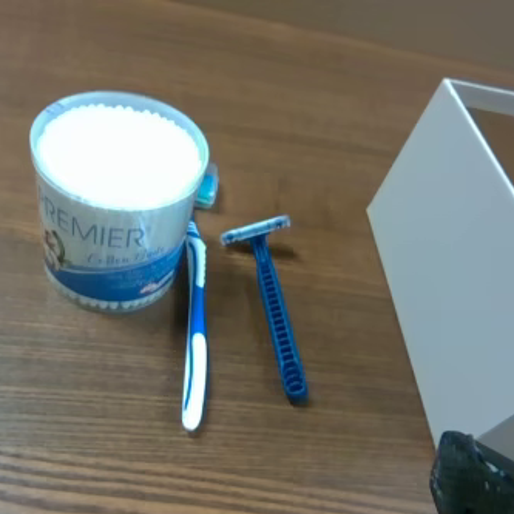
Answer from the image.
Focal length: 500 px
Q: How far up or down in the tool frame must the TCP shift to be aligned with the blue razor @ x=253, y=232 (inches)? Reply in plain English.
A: The TCP, moving up or down in the gripper frame to center on the blue razor @ x=253, y=232, needs to go 1.3 inches down.
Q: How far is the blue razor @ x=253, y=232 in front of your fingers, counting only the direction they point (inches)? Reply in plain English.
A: Along the tool axis, the blue razor @ x=253, y=232 sits beyond the tool tip by 8.3 inches.
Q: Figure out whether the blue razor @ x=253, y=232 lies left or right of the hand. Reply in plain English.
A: Compared with the jaws, the blue razor @ x=253, y=232 is off to the right.
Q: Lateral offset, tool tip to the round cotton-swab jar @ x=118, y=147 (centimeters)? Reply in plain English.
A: Laterally, the round cotton-swab jar @ x=118, y=147 lies away from the gripper tips by 3.5 centimeters to the left.
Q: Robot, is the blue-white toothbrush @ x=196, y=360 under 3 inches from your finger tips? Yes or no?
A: No.
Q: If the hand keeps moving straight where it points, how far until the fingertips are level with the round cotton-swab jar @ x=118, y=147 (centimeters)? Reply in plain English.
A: Measured along the approach axis, the fingertips are short of the round cotton-swab jar @ x=118, y=147 by 15.6 centimeters.
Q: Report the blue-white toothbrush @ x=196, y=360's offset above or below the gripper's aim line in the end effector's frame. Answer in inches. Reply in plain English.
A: The up/down offset of the blue-white toothbrush @ x=196, y=360 from the tool axis, in the end effector's frame, is 2.7 inches down.
